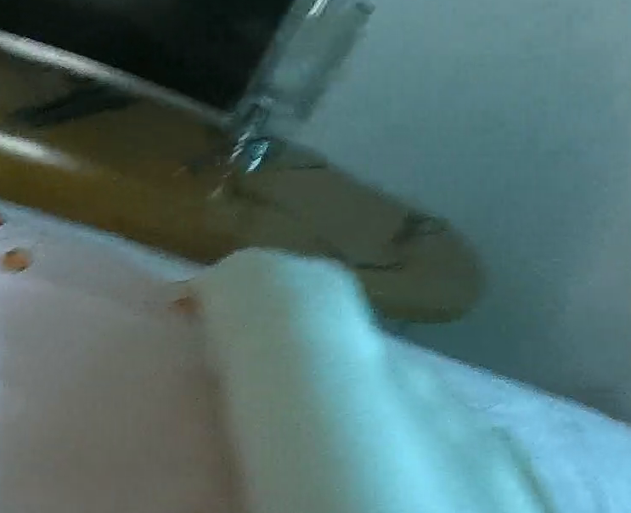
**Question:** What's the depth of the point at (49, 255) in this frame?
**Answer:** roughly 32.7 cm

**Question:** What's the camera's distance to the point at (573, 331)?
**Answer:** roughly 128.6 cm

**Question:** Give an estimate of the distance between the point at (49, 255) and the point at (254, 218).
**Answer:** roughly 44.3 cm

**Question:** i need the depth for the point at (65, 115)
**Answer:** roughly 70.9 cm

